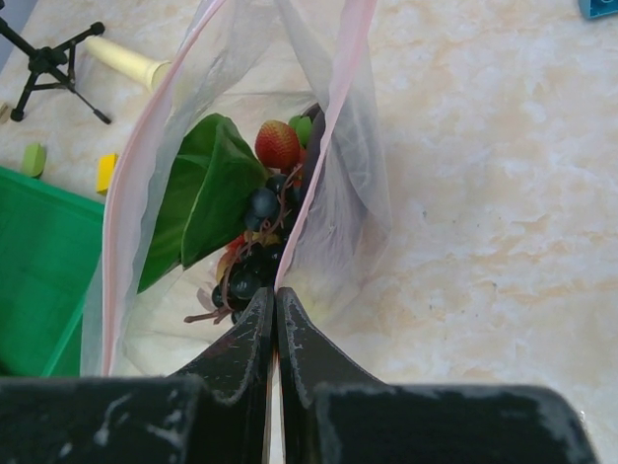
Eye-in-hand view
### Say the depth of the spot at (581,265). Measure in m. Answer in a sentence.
The camera is separated from the spot at (581,265) by 0.333 meters.

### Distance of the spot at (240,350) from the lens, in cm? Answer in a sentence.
Looking through the camera, the spot at (240,350) is about 8.9 centimeters away.

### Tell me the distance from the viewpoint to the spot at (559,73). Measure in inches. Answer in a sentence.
The spot at (559,73) sits 15.5 inches from the camera.

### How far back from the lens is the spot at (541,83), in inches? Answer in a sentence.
From the viewpoint of this photo, the spot at (541,83) is 15.6 inches away.

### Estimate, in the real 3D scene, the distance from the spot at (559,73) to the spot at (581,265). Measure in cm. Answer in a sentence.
The direct distance between the spot at (559,73) and the spot at (581,265) works out to 18.0 centimeters.

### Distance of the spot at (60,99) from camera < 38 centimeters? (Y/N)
N

